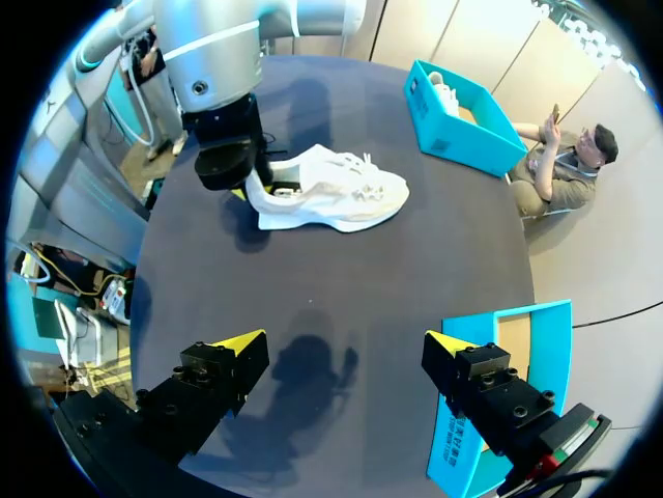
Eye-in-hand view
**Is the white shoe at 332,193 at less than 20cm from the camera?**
No

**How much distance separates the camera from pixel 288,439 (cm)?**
26.9cm

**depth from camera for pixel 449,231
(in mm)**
434mm

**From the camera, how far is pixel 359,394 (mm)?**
314mm

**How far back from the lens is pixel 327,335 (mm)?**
340mm

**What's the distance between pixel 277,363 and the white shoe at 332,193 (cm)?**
28.2cm

